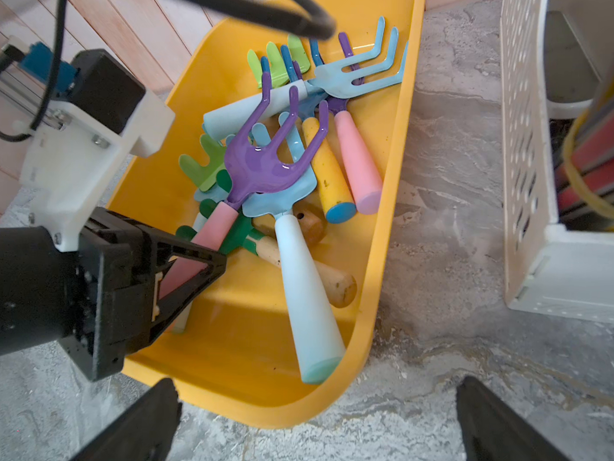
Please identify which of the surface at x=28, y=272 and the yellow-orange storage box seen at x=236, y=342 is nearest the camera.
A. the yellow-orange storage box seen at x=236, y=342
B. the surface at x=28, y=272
B.

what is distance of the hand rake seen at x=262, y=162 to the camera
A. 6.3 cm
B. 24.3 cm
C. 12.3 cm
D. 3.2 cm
B.

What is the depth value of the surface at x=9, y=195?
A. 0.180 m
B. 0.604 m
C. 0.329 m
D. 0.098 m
B.

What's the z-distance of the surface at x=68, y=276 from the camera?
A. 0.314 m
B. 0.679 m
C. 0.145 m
C.

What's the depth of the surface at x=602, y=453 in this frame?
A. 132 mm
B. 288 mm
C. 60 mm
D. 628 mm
A.

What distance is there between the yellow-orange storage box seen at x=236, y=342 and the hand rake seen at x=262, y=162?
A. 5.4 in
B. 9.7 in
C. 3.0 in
A.

